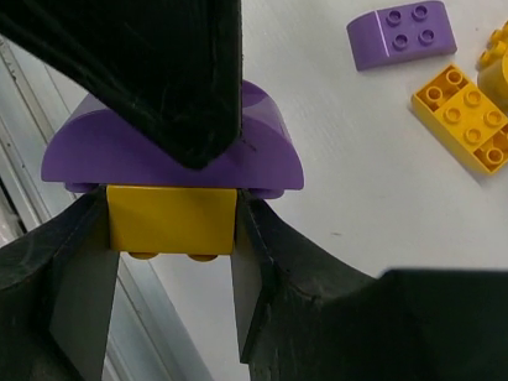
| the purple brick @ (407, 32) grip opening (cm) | 3.4 |
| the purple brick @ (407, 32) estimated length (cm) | 6.0 |
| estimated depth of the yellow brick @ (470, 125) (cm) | 28.2 |
